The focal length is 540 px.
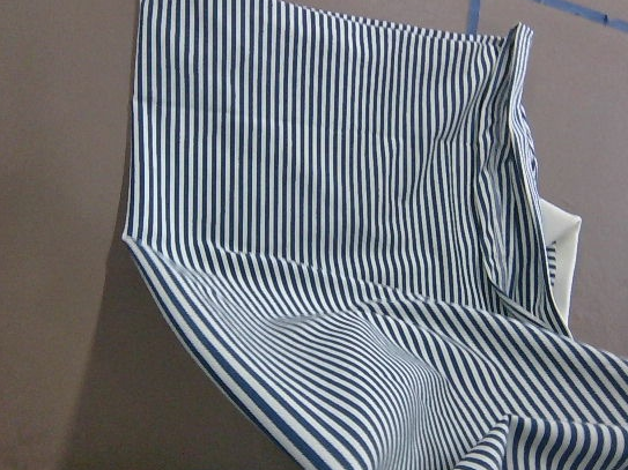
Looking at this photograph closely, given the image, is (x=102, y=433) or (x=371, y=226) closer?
(x=102, y=433)

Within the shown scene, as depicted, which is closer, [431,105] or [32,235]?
[32,235]

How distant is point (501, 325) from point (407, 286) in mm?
74

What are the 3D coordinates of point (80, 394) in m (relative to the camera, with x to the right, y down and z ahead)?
(-0.147, 0.101, 0.338)

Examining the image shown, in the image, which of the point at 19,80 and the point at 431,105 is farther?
the point at 431,105

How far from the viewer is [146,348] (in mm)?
350

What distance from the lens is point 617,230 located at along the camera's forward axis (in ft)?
1.493

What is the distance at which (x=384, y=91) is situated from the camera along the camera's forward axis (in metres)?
0.399

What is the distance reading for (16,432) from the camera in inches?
12.88

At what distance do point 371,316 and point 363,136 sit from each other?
13.0cm

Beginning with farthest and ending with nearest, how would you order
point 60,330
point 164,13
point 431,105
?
1. point 431,105
2. point 164,13
3. point 60,330

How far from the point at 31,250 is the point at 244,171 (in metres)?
0.144

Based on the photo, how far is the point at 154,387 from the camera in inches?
13.77

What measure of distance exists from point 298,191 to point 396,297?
0.333ft

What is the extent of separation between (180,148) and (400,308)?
0.613 ft

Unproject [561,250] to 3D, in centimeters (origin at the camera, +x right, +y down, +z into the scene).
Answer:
(19.7, 1.2, 42.7)

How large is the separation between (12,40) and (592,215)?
17.79 inches

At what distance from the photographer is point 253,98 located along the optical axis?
375 mm

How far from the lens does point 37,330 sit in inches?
13.19

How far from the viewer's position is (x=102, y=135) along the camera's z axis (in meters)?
0.354

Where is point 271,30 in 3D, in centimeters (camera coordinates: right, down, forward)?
(-3.0, -14.4, 38.1)

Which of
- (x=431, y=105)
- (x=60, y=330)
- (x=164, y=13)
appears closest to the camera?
(x=60, y=330)

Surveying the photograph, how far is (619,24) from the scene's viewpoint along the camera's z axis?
1.549 feet
